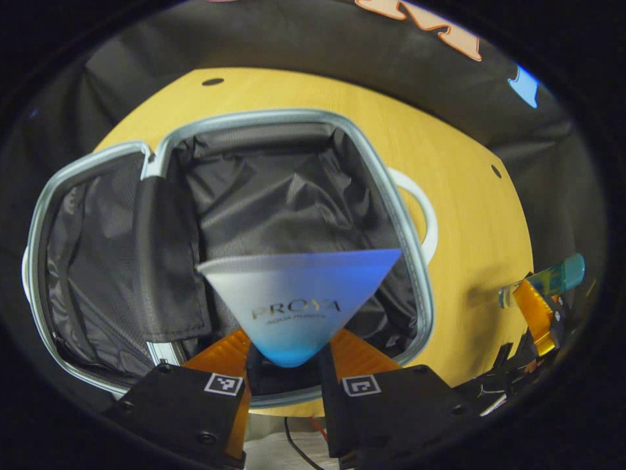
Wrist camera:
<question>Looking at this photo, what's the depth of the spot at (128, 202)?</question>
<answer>~14.4 centimeters</answer>
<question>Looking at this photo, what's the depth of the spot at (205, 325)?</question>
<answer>~13.7 centimeters</answer>
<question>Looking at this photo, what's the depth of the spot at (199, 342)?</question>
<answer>~13.6 centimeters</answer>
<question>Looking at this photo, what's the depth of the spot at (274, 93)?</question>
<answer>~32.6 centimeters</answer>
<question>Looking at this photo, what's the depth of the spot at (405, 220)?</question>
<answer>~17.7 centimeters</answer>
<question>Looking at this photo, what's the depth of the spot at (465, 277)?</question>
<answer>~26.9 centimeters</answer>
